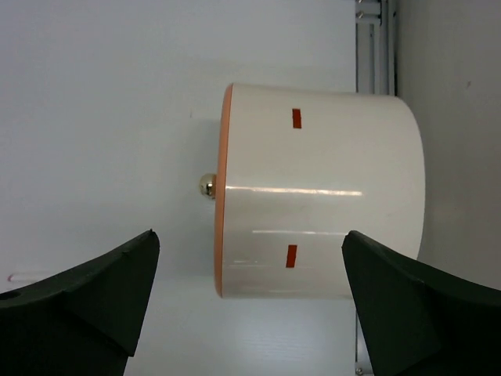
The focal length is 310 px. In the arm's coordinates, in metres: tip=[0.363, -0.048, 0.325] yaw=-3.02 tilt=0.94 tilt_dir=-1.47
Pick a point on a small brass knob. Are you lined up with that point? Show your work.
Small brass knob: pixel (206, 183)
Where the gripper would land, going straight down: (249, 230)
Gap right in the picture ~ -0.038 m
Gap up in the picture ~ 0.041 m
Picture right, in the arm's axes = (cos(yaw), sin(yaw)) = (cos(-3.02), sin(-3.02)) = (-0.993, -0.121)
Picture up, in the arm's axes = (-sin(yaw), cos(yaw)) = (0.121, -0.993)
Move = gap right * picture right + gap up * picture up = -0.038 * (-0.993, -0.121) + 0.041 * (0.121, -0.993) = (0.043, -0.036) m
Target = tip + move = (0.363, -0.048) + (0.043, -0.036) = (0.406, -0.084) m
Distance to move = sqrt(0.043**2 + (-0.036)**2) = 0.056 m
Lined up (within 0.02 m)? 0.056 >= 0.02, so no
